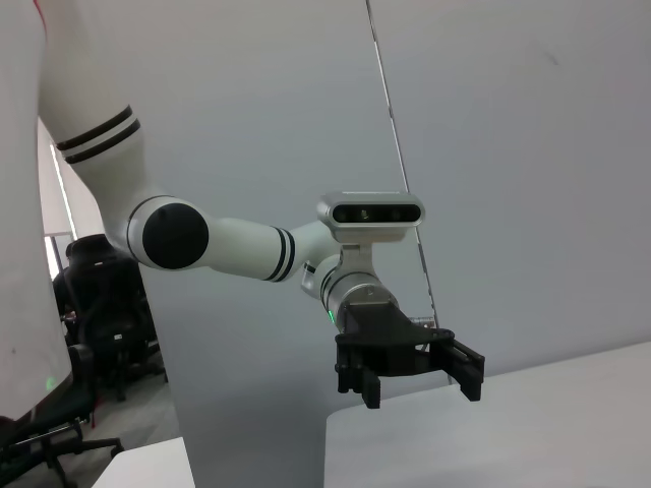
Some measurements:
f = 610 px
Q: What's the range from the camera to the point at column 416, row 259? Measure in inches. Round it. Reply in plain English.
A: About 35 inches.
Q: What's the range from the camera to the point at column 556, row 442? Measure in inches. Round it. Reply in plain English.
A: About 25 inches.
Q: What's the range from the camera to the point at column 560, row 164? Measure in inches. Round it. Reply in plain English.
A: About 34 inches.
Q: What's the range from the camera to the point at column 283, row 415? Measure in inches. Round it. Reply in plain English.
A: About 36 inches.
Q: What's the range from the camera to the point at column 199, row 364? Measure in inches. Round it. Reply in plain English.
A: About 35 inches.
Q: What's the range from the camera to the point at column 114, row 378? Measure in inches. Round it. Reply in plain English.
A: About 132 inches.
